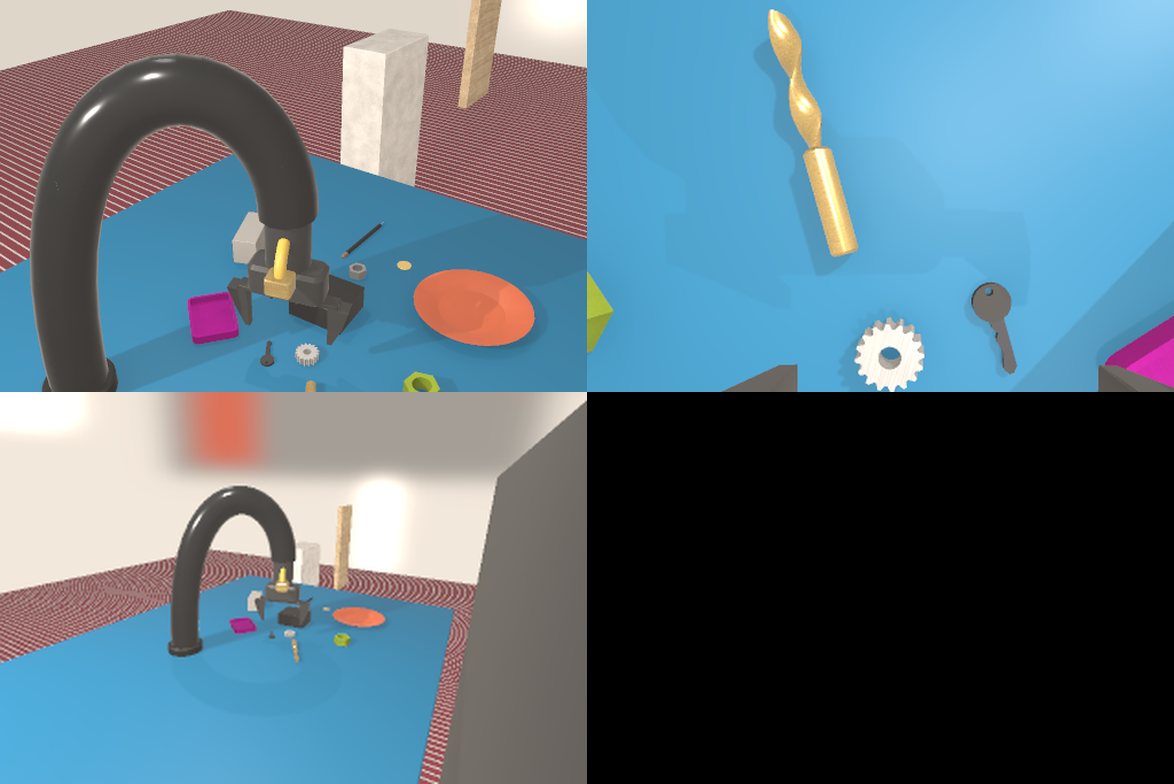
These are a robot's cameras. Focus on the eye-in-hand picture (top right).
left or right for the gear left
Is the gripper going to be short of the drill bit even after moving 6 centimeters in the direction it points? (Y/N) N
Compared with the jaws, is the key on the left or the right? right
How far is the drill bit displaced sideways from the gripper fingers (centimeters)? left 5.9
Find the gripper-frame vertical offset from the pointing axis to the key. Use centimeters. up 1.1
